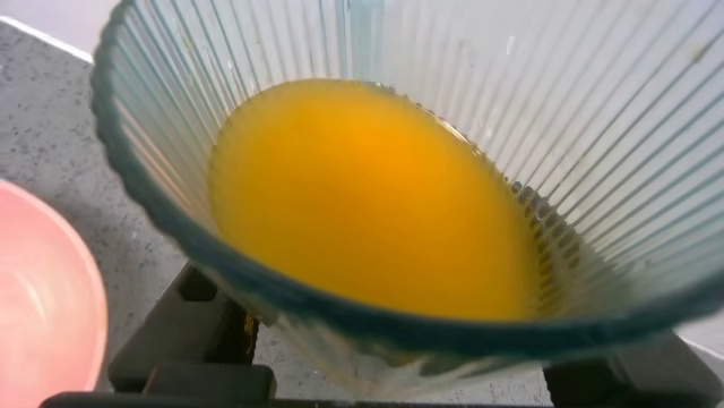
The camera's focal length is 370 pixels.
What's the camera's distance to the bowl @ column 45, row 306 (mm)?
159 mm
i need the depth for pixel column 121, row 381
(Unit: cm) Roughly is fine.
6 cm
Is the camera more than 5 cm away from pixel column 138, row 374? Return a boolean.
true
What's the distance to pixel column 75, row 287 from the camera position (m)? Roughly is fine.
0.15 m
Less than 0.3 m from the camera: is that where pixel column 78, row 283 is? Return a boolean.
true
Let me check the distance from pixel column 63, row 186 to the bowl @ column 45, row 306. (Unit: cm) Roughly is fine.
9 cm
